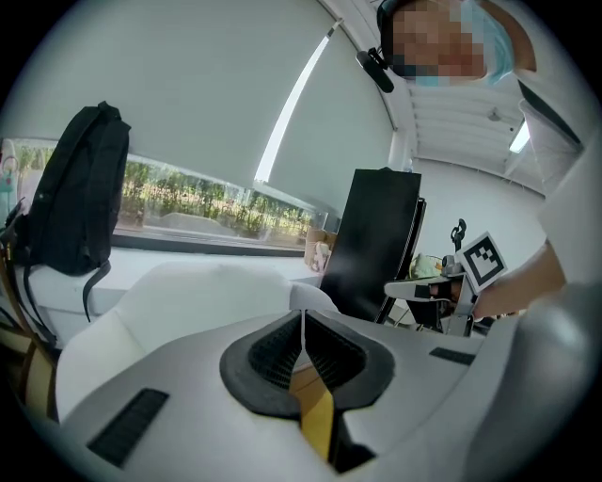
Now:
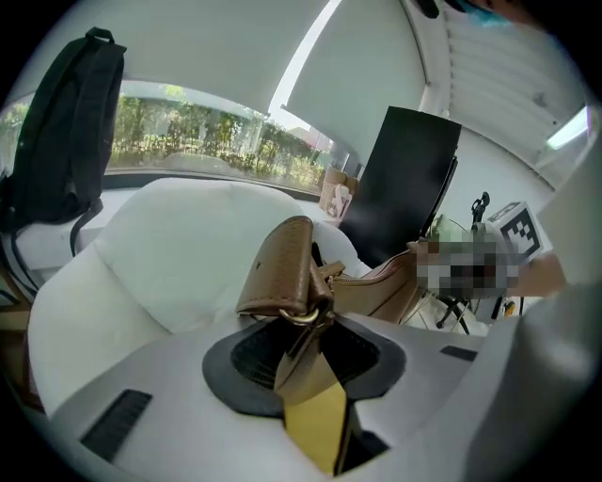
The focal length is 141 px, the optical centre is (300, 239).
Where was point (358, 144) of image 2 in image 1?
[334, 201]
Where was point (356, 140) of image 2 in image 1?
[332, 198]
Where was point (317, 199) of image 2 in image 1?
[302, 254]
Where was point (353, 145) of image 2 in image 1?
[330, 203]
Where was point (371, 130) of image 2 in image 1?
[345, 186]
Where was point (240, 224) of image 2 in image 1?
[230, 297]
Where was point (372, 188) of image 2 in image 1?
[348, 244]
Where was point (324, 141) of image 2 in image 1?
[304, 204]
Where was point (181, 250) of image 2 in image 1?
[185, 320]
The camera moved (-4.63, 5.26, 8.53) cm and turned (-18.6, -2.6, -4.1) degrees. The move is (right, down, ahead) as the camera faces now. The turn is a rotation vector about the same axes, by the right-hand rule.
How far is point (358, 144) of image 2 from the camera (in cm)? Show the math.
In image 1: (334, 201)
Lens distortion: too large to triangulate
Depth by eye ≈ 84.0 cm
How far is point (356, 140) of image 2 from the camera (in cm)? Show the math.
In image 1: (332, 198)
Lens distortion: too large to triangulate
Depth by eye ≈ 80.6 cm
